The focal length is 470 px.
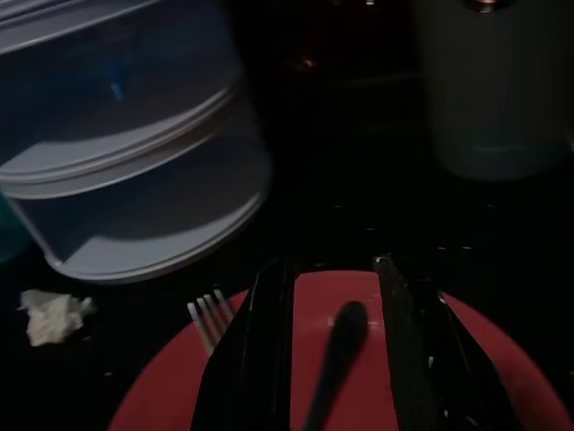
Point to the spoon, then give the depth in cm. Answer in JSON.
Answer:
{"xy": [329, 374], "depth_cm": 25.4}

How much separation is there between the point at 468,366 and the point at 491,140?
12.40 inches

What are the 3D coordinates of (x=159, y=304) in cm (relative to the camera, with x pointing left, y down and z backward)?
(9.6, 6.7, -34.9)

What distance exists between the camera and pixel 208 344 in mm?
284

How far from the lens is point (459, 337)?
7.8 cm

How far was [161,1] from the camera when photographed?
0.292 meters

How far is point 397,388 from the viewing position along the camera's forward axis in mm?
87

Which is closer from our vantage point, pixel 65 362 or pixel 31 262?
pixel 65 362

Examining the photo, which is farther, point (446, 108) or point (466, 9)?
point (446, 108)

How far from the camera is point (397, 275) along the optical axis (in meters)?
0.095

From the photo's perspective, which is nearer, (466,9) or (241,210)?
(466,9)

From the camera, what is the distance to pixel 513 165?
0.352 m

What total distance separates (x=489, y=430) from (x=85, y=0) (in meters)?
0.285

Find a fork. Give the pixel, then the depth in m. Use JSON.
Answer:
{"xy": [204, 318], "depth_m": 0.302}

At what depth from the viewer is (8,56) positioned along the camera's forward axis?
1.057ft

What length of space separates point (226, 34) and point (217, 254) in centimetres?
17.4

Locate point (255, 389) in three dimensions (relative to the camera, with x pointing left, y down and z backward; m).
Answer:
(0.005, 0.026, -0.070)

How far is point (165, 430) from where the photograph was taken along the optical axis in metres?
0.248

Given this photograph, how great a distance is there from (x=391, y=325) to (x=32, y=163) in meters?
0.333
